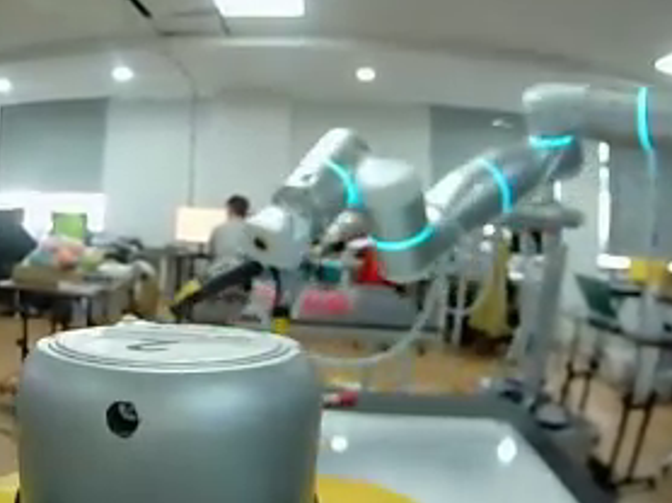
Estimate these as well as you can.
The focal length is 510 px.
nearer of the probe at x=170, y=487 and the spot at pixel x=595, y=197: the probe at x=170, y=487
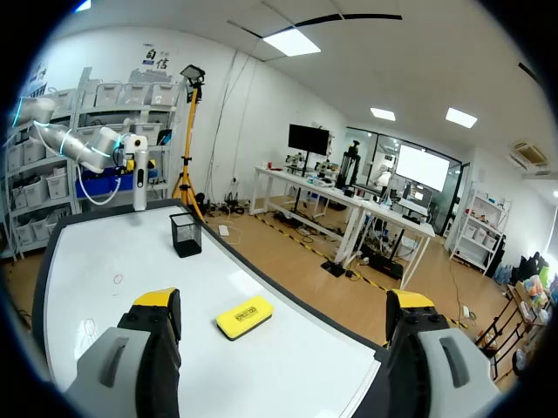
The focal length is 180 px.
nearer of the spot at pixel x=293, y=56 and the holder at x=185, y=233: the holder at x=185, y=233
